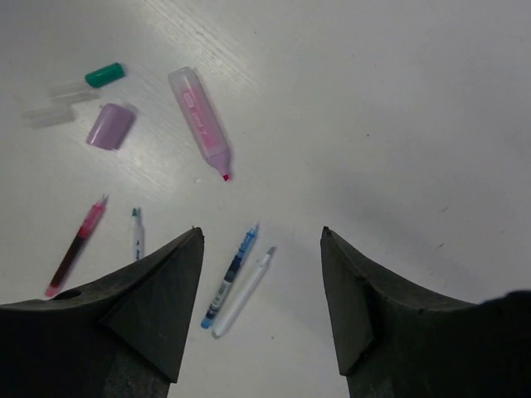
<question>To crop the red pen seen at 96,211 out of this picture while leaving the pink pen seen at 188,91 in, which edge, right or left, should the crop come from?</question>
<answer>left</answer>
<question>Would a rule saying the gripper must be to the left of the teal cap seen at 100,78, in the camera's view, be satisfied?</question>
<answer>no</answer>
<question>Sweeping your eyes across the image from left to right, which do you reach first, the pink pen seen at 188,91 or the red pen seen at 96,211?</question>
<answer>the red pen</answer>
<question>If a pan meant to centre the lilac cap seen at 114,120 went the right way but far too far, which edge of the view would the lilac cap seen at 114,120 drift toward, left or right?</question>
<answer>right</answer>
